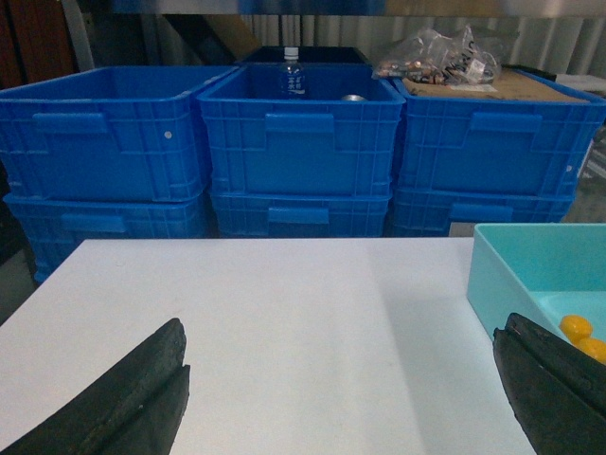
- front-most of pixel (173, 127), pixel (95, 429): pixel (95, 429)
- pixel (343, 123) depth from viewpoint (inches): 22.6
- camera-to-pixel (405, 181) distance (inches): 26.2
- pixel (393, 81) observed depth (inches): 29.0
- nearest to cam (pixel (343, 228)|pixel (436, 323)): pixel (436, 323)
- 3D distance between pixel (436, 323) and pixel (95, 429) (inches): 17.1
